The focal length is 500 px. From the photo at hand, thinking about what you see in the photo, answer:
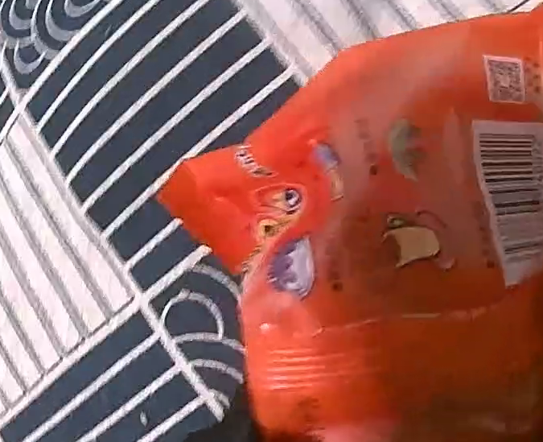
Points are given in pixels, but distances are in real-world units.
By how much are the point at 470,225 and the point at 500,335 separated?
2.2 cm

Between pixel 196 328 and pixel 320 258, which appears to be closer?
pixel 320 258

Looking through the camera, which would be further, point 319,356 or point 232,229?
point 232,229

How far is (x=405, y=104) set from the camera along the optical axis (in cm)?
9.6

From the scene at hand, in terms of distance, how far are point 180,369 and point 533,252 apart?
0.293 feet

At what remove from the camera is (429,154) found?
9.2cm

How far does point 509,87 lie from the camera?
93 millimetres

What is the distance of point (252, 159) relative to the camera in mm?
112

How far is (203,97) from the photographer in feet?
0.414

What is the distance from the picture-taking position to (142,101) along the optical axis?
0.130 meters

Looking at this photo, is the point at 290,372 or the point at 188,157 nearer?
the point at 290,372

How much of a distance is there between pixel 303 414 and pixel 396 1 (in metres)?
0.098

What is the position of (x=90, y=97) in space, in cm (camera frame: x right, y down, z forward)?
(-5.3, -3.5, 13.3)

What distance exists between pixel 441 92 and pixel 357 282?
42 mm

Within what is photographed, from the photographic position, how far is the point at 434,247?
3.52 inches

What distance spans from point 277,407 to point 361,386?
1.9cm

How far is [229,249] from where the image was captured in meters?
0.117

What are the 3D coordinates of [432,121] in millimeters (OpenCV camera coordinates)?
(31, -20, 93)

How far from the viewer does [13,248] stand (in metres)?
0.140

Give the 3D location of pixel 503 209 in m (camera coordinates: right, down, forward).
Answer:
(0.045, -0.003, 0.089)

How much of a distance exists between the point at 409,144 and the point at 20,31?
131 mm
